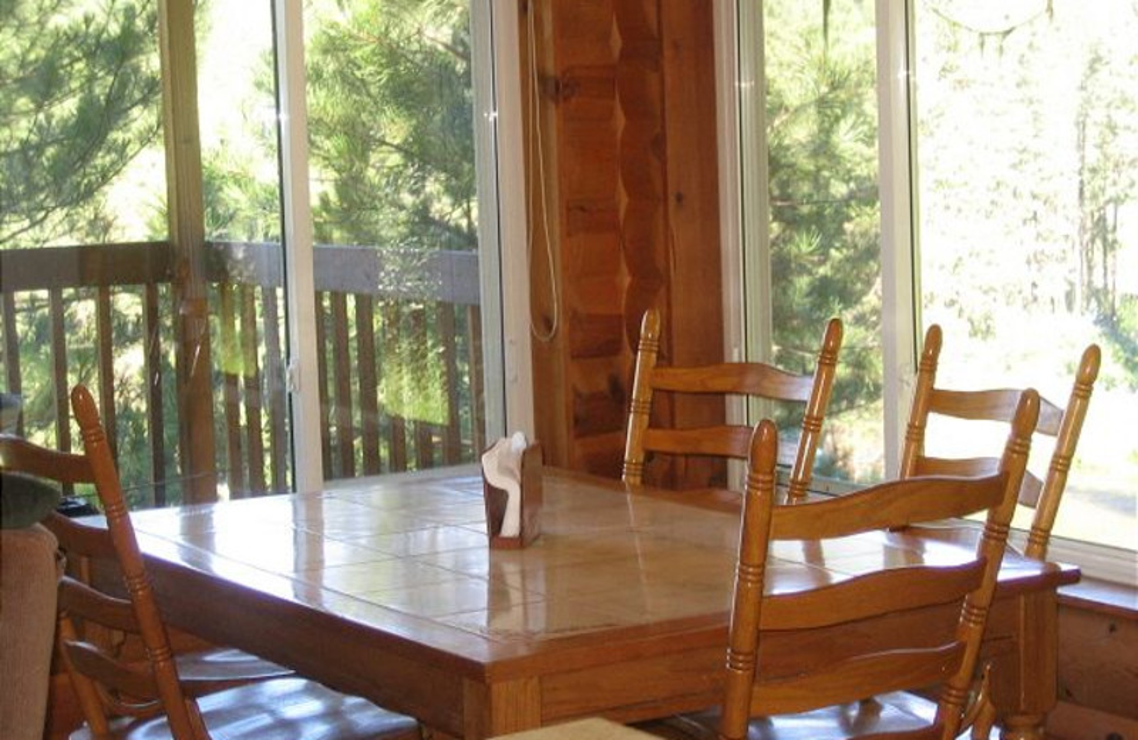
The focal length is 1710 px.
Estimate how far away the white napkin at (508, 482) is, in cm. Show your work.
Endpoints: (516, 431), (507, 539)
Real span ≈ 16.5 cm
Span in pixels = √((516 - 507)² + (539 - 431)²) = 108 px
Depth = focal length · real span / span in pixels = 1710 · 16.5 / 108 = 261.2 cm
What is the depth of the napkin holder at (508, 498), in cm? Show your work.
Endpoints: (513, 434), (516, 548)
Real span ≈ 17.5 cm
Span in pixels = √((516 - 513)² + (548 - 434)²) = 114 px
Depth = focal length · real span / span in pixels = 1710 · 17.5 / 114 = 262.5 cm
